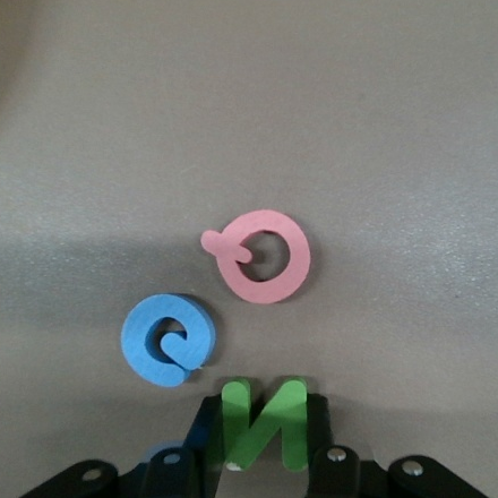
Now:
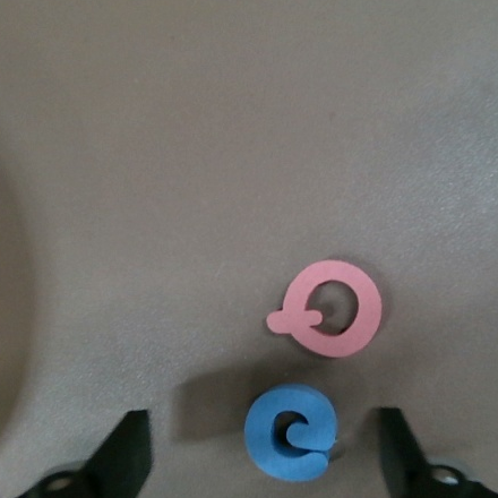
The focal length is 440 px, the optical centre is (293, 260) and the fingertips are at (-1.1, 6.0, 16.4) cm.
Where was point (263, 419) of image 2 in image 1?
[149, 315]
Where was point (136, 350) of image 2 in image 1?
[74, 194]
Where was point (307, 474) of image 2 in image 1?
[160, 380]
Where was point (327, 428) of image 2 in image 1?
[199, 352]
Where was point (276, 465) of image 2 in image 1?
[139, 359]
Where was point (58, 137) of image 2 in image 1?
out of view
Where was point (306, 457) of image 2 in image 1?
[167, 366]
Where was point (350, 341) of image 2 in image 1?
[262, 292]
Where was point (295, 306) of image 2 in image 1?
[234, 236]
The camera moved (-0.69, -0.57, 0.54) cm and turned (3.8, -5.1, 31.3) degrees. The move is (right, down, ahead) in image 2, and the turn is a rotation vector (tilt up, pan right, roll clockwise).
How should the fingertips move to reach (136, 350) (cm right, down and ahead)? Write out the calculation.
Match in image 1: (74, 194)
Lens distortion: small
Corrected for the turn = (74, 194) rotated by (-3.8, 5.1, -31.3) degrees = (124, 332)
Parallax in y = 332 - 350 = -18 px
Pixels from centre = 332 - 260 = 72 px
Depth = (focal length × move down - pixels from centre × move ahead) / parallax = (440 × (-0.57) - 72 × 0.54) / (-18) = (-250.8 - 38.88) / (-18) = -289.68 / (-18) = 16.1 cm
Right of the camera = (x - centre x) × depth / focal length = (136 - 293) × 16.1 / 440 = -5.7 cm
Down from the camera = (y - centre y) × depth / focal length = (350 - 260) × 16.1 / 440 = 3.3 cm
From the fingertips = (right, down, depth) - fingertips = (-5.7, 3.3, 16.1) - (-1.1, 6.0, 16.4) = (-4.6, -2.7, -0.3) cm
Would the fingertips close on that exact spot? no
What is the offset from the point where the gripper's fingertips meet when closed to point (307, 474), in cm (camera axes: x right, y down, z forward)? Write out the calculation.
Match in image 1: (160, 380)
Lens distortion: small
Corrected for the turn = (160, 380) rotated by (-3.8, 5.1, -31.3) degrees = (287, 451)
Parallax in y = 451 - 474 = -23 px
Pixels from centre = 451 - 260 = 191 px
Depth = (focal length × move down - pixels from centre × move ahead) / parallax = (440 × (-0.57) - 191 × 0.54) / (-23) = (-250.8 - 103.14) / (-23) = -353.94 / (-23) = 15.4 cm
Right of the camera = (x - centre x) × depth / focal length = (307 - 293) × 15.4 / 440 = 0.5 cm
Down from the camera = (y - centre y) × depth / focal length = (474 - 260) × 15.4 / 440 = 7.5 cm
From the fingertips = (right, down, depth) - fingertips = (0.5, 7.5, 15.4) - (-1.1, 6.0, 16.4) = (1.6, 1.5, -1.0) cm
Would the fingertips close on that exact spot? maybe
